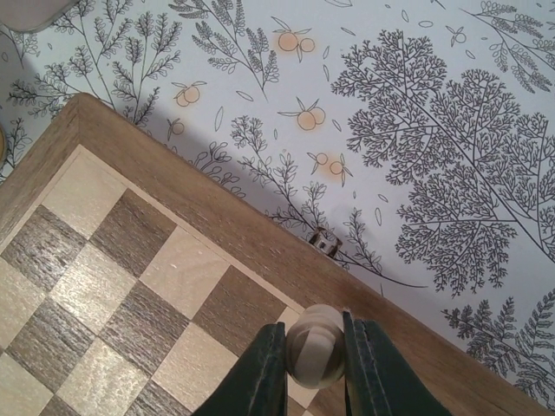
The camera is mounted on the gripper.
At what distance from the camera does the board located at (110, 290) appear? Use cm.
17.3
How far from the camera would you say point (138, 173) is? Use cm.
18.0
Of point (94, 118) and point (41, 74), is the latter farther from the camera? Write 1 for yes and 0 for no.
1
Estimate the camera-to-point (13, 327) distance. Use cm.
17.7
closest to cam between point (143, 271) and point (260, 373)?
point (260, 373)
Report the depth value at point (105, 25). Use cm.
22.6
